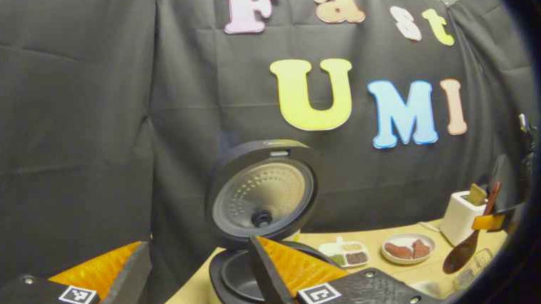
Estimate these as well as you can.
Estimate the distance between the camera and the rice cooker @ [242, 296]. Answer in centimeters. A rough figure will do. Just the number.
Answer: 31
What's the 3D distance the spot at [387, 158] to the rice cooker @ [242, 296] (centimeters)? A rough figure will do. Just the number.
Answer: 85
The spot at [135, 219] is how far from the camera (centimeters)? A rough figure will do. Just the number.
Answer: 76
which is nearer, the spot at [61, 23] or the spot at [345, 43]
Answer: spot at [61, 23]
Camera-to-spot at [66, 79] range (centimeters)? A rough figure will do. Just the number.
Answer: 46
